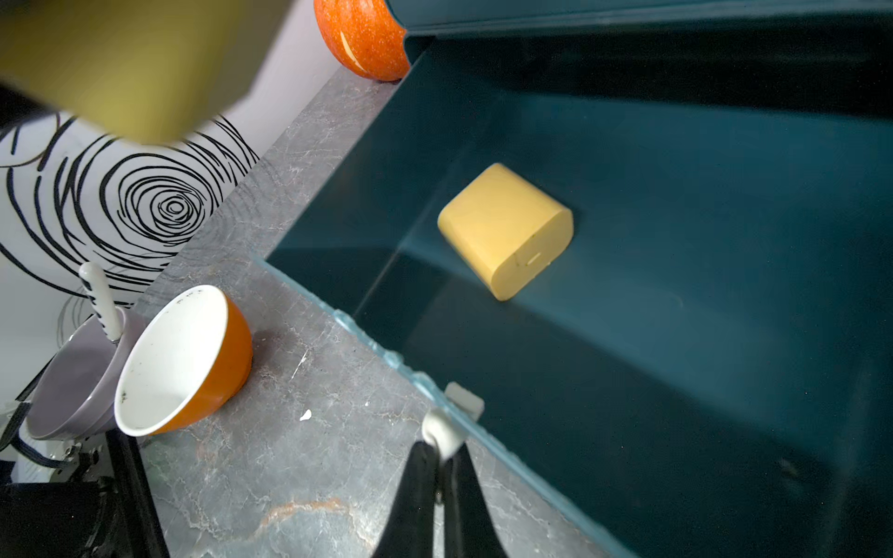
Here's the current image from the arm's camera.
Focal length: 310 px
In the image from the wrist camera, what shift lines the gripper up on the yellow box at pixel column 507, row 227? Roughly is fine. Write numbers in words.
right: three centimetres, up: five centimetres
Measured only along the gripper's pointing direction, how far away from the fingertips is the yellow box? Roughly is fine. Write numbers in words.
six centimetres
